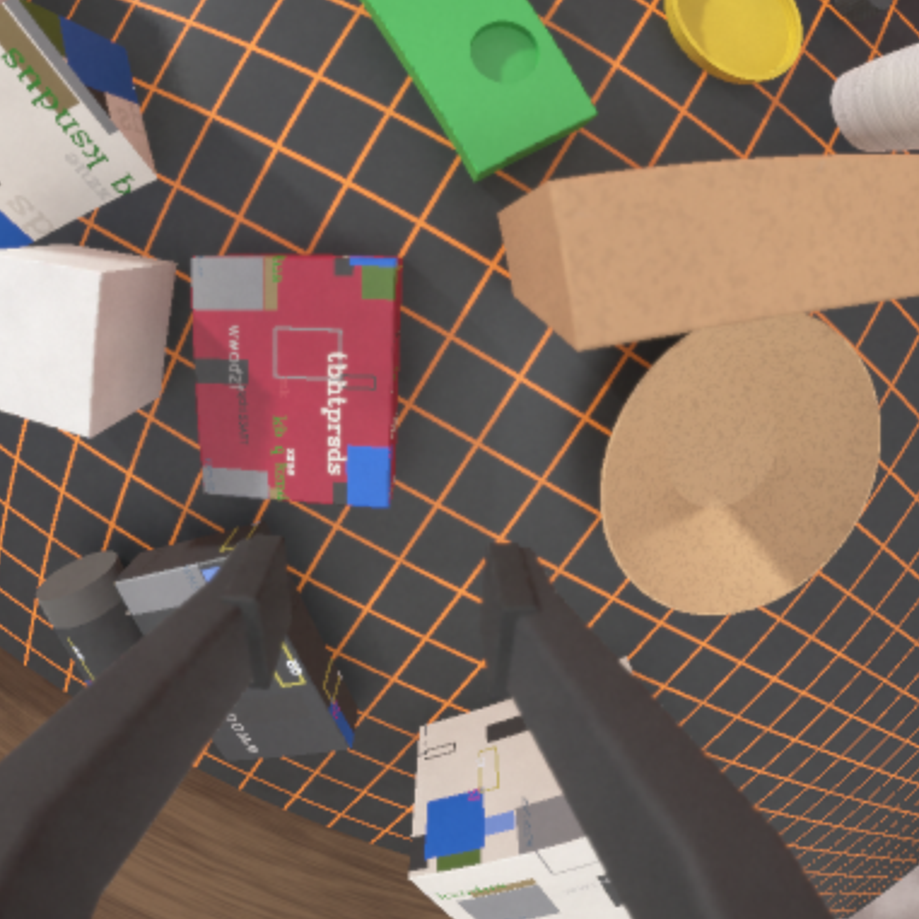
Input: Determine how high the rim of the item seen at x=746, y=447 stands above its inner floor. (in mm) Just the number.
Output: 29
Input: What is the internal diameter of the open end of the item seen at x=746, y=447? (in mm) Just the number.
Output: 120
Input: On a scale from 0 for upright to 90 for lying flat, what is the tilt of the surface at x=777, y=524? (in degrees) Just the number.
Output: 51
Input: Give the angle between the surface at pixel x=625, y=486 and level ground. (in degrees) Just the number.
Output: 41
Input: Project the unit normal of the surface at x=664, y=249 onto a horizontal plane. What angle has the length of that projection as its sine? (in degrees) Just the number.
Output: 0
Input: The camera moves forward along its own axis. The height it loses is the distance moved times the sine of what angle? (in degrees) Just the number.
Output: 69
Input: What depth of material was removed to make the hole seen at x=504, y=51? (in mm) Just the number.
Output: 6
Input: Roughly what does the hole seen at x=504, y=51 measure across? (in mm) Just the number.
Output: 22
